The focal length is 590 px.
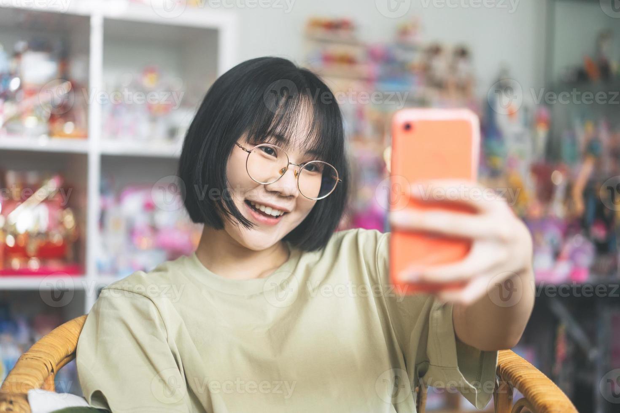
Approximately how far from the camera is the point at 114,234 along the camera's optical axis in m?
1.86

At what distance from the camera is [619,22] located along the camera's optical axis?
2646 millimetres

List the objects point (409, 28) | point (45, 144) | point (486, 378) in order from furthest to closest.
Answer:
1. point (409, 28)
2. point (45, 144)
3. point (486, 378)

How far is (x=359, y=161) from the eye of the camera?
97.2 inches

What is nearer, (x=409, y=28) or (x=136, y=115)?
(x=136, y=115)

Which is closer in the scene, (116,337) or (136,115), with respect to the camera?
(116,337)

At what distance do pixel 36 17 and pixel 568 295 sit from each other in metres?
2.23

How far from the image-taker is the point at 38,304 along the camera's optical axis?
2.04 m

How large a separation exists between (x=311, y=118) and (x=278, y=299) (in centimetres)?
30

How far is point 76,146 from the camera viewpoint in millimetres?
1736

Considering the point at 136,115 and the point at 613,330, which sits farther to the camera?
the point at 613,330

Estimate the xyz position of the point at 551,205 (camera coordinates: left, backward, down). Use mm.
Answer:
(-983, -2402, -4)

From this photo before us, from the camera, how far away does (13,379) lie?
780mm

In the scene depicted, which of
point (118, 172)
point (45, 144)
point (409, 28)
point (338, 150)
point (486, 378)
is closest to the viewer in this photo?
point (486, 378)

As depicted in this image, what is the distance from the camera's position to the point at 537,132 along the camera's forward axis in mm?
2615

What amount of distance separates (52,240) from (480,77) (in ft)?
6.25

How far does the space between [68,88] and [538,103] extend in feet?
6.56

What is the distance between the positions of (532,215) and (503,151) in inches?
13.9

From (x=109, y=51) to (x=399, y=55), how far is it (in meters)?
1.19

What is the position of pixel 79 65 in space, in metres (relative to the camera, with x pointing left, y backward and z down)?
(0.71, -1.82, -0.44)

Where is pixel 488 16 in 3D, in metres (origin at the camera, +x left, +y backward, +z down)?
(-0.81, -2.69, -0.87)

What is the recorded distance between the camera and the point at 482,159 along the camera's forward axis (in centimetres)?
258

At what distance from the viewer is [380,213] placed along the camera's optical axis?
2373 millimetres
